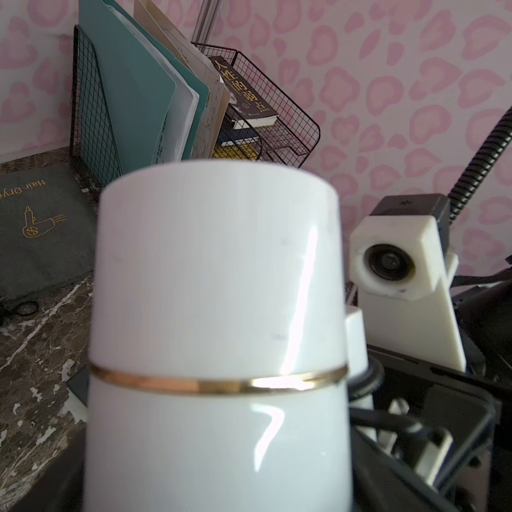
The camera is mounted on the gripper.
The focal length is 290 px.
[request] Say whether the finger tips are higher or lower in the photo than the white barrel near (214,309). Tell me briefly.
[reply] In the photo, the finger tips appear lower than the white barrel near (214,309).
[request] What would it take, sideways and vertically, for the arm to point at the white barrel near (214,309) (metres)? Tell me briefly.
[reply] 0.000 meters to the left and 0.051 meters up.
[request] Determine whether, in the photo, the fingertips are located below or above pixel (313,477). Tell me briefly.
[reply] The fingertips appear above pixel (313,477) in the photo.
